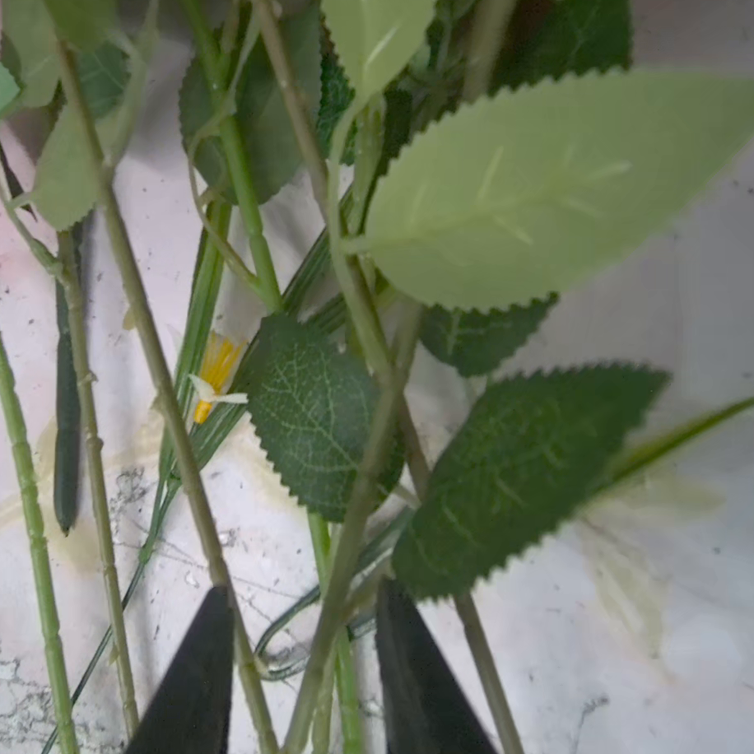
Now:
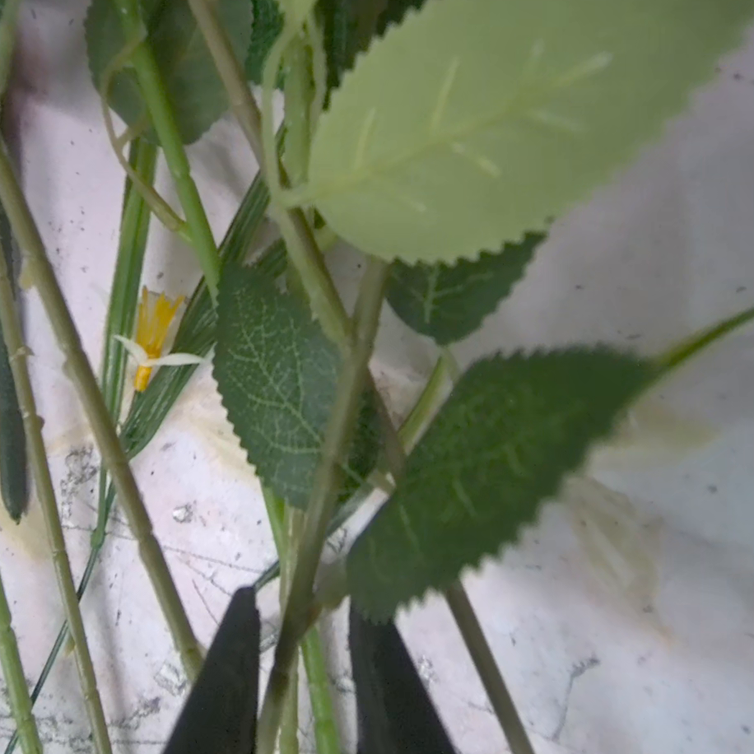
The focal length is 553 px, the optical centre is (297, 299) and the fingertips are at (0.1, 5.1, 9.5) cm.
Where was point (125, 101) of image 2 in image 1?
[208, 164]
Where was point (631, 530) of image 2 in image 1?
[643, 582]
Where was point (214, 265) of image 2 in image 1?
[279, 316]
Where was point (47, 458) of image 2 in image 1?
[103, 478]
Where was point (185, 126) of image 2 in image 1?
[259, 187]
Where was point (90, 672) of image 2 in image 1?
[129, 681]
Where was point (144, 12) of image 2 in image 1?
[235, 91]
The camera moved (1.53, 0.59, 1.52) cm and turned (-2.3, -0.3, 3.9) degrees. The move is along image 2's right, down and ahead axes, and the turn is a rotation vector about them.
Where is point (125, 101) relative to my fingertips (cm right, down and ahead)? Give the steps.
Same point in image 1: (208, 164)
Lens distortion: small
Corrected for the turn = (208, 164) rotated by (2.3, 0.3, -3.9) degrees = (200, 147)
Shift in x = 200 − 125 = 75 px
Pixels from centre = 200 − 297 = -97 px
Depth = (focal length × move right − pixels from centre × move ahead) ÷ shift = (553 × 1.53 − (-97) × 1.52) ÷ 75 = (846.09 − (-147.44)) ÷ 75 = 993.53 ÷ 75 = 13.2 cm
Right of the camera ≈ -4.1 cm
Down from the camera ≈ -4.4 cm
From the fingertips = (right, down, depth) − fingertips = (-4.1, -4.4, 13.2) − (0.1, 5.1, 9.5) = (-4.2, -9.5, 3.7) cm
Between the fingers? no
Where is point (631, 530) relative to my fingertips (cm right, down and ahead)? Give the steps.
Same point in image 1: (643, 582)
Lens distortion: small
Corrected for the turn = (643, 582) rotated by (2.3, 0.3, -3.9) degrees = (658, 532)
Shift in x = 658 − 631 = 27 px
Pixels from centre = 658 − 297 = 361 px
Depth = (focal length × move right − pixels from centre × move ahead) ÷ shift = (553 × 1.53 − 361 × 1.52) ÷ 27 = (846.09 − 548.72) ÷ 27 = 297.37 ÷ 27 = 11.0 cm
Right of the camera ≈ 6.7 cm
Down from the camera ≈ 4.3 cm
From the fingertips = (right, down, depth) − fingertips = (6.7, 4.3, 11.0) − (0.1, 5.1, 9.5) = (6.6, -0.8, 1.5) cm
Between the fingers? no
